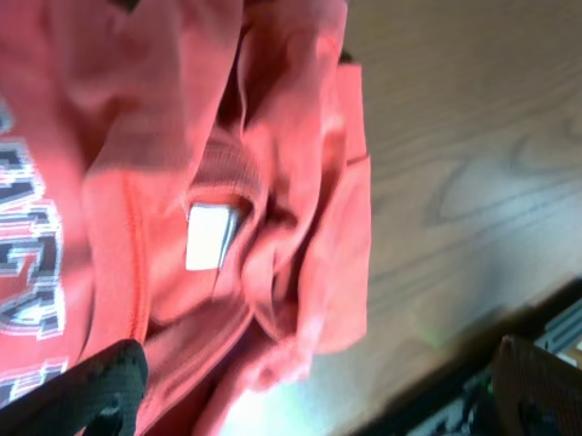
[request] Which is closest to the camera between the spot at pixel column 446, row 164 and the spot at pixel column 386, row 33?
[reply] spot at pixel column 386, row 33
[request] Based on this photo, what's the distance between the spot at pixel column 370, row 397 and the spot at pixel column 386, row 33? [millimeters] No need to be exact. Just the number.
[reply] 288
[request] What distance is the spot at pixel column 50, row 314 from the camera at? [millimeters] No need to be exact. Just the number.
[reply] 173
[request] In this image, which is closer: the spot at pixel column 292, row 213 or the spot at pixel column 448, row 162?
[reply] spot at pixel column 292, row 213
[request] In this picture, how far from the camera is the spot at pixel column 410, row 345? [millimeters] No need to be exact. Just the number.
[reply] 338
